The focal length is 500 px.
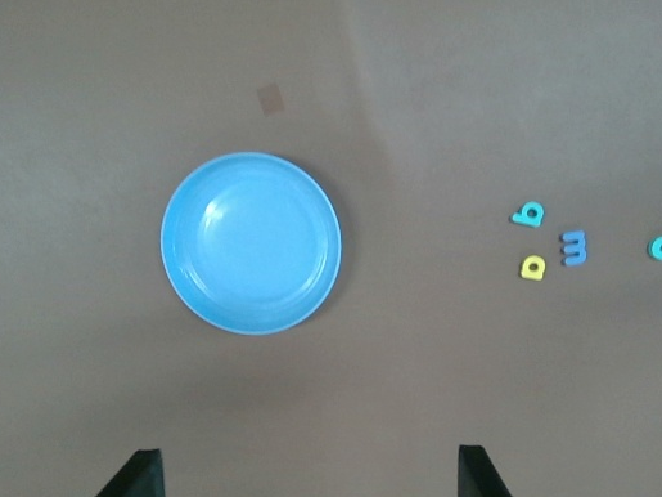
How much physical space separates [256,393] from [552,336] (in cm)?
35.2

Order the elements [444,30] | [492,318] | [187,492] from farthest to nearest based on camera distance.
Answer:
1. [187,492]
2. [492,318]
3. [444,30]

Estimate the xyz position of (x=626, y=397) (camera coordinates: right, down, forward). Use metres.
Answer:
(0.347, 0.175, 0.565)

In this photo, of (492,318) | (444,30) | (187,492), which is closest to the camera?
(444,30)

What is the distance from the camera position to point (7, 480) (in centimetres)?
62.3

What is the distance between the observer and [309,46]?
1.766 feet

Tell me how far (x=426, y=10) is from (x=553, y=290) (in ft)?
1.095

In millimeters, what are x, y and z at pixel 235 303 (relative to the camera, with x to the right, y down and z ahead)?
(-108, 63, 570)

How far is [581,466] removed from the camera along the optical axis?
57.9 centimetres

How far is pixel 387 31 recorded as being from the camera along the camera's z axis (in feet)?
1.745

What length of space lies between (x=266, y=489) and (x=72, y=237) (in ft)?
1.247

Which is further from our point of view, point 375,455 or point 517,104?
point 375,455

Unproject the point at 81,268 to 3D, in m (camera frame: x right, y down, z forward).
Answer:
(-0.290, 0.024, 0.584)

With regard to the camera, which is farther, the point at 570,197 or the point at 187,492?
the point at 187,492

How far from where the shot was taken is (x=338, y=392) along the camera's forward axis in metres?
0.584

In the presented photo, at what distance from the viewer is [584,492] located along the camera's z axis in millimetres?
582

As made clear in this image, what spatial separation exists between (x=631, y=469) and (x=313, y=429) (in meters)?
0.388

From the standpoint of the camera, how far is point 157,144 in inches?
22.07

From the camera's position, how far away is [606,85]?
525 millimetres

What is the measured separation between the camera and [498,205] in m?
0.547

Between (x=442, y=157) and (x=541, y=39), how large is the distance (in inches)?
6.23

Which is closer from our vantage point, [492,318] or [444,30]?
[444,30]

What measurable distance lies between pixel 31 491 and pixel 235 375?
12.21 inches
